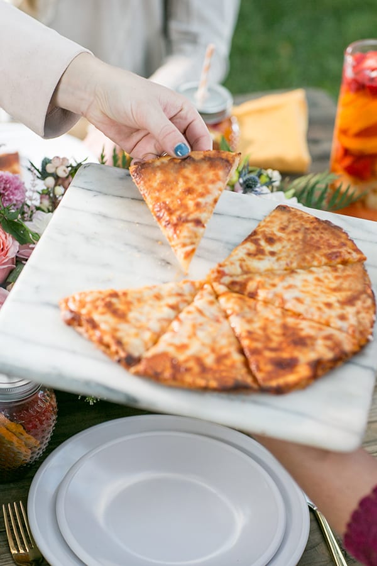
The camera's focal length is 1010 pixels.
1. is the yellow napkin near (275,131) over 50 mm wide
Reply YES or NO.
YES
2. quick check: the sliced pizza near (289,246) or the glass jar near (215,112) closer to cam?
the sliced pizza
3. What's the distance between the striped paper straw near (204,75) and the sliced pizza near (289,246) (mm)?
~376 mm
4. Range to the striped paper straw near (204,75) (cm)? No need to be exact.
~136 cm
